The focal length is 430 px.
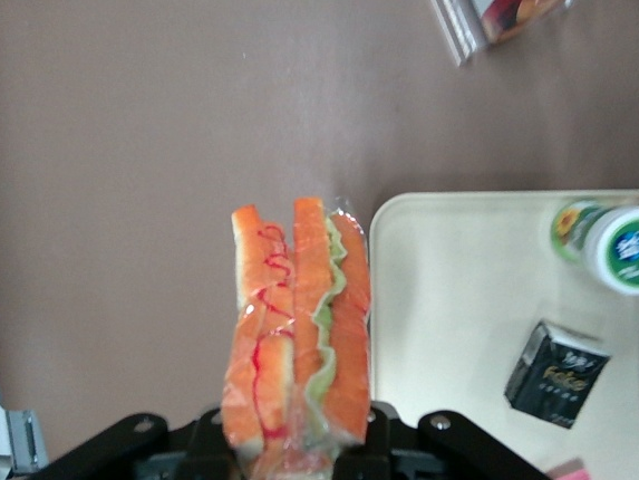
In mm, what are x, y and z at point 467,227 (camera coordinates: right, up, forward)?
(121, 11, 347)

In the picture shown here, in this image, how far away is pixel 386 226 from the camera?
355 mm

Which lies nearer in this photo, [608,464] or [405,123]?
[405,123]

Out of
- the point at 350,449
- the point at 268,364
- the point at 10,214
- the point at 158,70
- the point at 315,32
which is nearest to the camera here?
the point at 350,449

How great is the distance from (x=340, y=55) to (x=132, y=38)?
17.5 cm

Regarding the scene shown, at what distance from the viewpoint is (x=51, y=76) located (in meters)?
0.373

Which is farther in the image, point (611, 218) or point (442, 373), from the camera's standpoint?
point (442, 373)

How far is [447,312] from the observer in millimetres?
362

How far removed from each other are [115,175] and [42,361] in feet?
0.668

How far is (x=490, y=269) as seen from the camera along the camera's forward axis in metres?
0.351

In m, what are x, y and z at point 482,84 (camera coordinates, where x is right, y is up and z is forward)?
(0.127, 0.121, 0.327)

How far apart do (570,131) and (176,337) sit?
15.00 inches

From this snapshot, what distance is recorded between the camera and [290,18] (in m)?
0.337

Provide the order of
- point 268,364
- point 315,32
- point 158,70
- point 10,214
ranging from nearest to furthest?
point 268,364 → point 315,32 → point 158,70 → point 10,214

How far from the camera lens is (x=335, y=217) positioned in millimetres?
170

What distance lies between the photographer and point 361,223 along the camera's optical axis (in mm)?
361

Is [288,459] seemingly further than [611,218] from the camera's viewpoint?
No

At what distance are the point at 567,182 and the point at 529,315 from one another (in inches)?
4.44

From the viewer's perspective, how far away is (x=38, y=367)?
433mm

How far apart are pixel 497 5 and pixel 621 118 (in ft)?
0.483

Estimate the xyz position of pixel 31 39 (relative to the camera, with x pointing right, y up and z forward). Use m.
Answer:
(-0.246, 0.171, 0.370)

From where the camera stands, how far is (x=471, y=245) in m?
0.349

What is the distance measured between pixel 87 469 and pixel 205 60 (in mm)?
329
